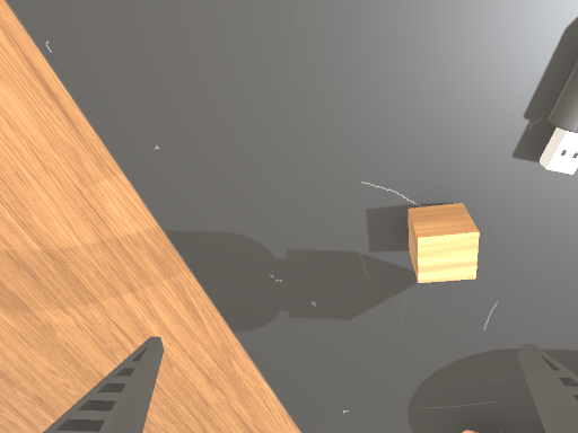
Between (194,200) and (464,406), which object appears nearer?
(194,200)

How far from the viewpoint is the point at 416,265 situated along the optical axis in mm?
136

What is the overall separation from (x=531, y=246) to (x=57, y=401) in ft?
6.463

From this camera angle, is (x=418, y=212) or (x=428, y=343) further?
(x=428, y=343)

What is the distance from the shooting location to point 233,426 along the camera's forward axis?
1.672 m

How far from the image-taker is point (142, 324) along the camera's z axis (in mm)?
1410

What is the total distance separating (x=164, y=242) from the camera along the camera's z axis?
122.9 cm

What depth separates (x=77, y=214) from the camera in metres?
1.200

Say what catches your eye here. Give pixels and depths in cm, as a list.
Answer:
- block (443,242): 12.7 cm

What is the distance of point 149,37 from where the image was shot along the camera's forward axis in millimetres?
119

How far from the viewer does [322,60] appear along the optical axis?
11.9 centimetres

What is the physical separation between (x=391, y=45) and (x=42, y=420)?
2137 mm

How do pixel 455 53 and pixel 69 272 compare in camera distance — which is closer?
pixel 455 53

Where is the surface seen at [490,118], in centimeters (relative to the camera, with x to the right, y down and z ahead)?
(5.9, -2.9, 12.4)

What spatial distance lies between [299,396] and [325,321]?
0.162 feet

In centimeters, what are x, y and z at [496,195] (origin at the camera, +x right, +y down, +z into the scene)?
(6.7, -0.7, 13.6)

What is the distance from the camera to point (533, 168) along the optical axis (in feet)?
0.429

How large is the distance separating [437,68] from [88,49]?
0.100m
